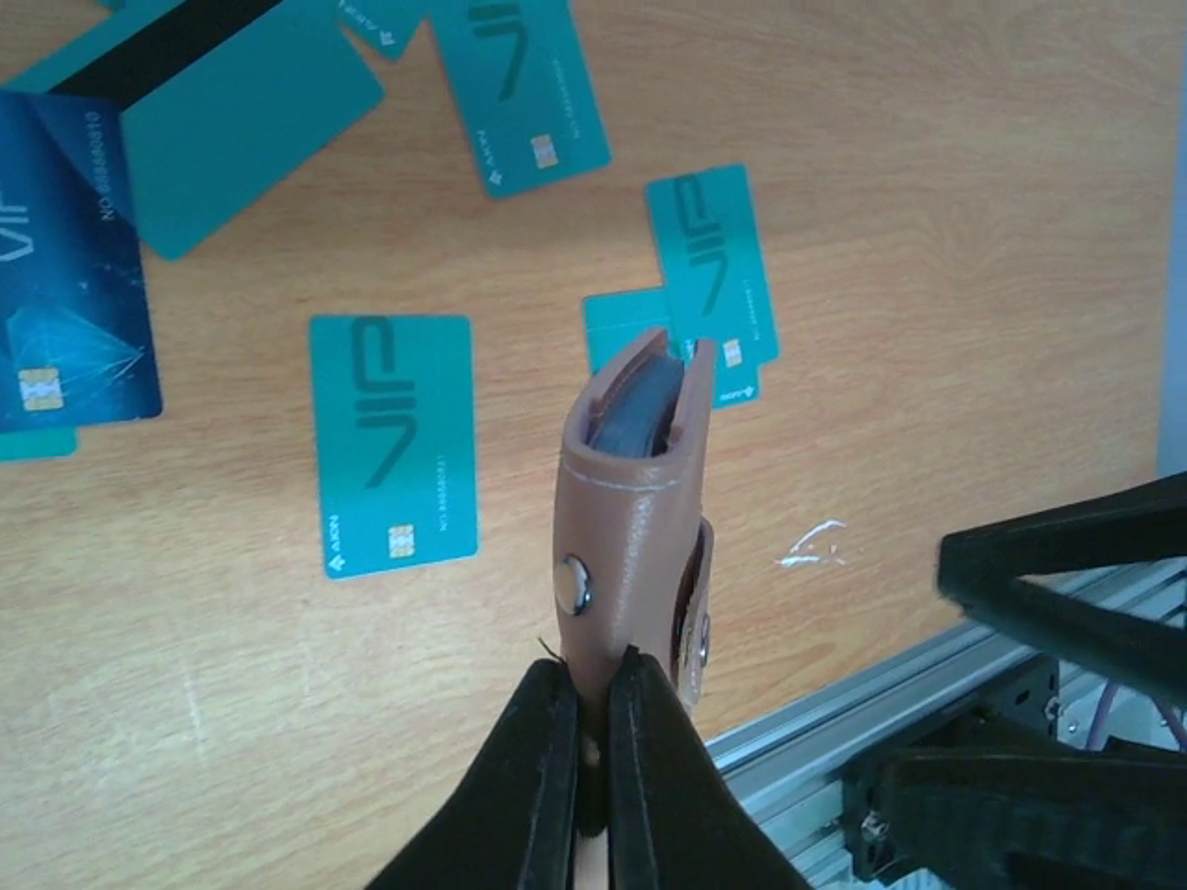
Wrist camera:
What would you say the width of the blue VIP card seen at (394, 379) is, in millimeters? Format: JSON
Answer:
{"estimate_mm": 52}
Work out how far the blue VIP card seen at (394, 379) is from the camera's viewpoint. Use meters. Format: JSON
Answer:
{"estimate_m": 0.240}
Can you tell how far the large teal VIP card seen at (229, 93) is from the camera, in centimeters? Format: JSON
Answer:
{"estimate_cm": 20.6}
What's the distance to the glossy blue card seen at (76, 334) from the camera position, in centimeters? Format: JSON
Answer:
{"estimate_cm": 19.4}
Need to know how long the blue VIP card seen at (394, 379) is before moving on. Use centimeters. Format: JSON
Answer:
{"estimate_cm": 8.4}
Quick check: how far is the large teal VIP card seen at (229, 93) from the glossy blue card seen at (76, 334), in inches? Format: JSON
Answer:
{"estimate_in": 3.1}
